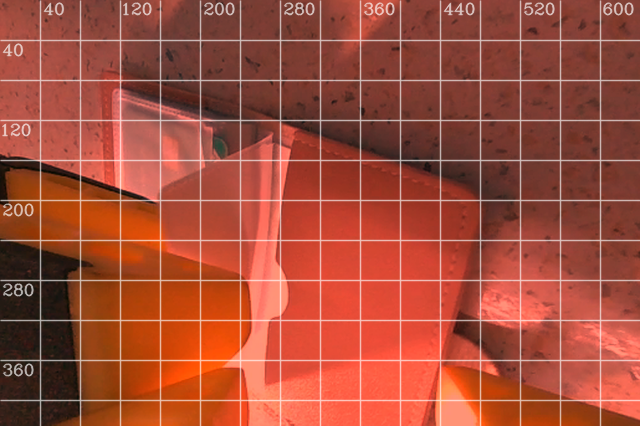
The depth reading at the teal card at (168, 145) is 0.161 m.
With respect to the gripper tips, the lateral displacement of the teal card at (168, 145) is 0.057 m left.
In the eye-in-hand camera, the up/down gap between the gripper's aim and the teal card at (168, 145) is 0.020 m up.
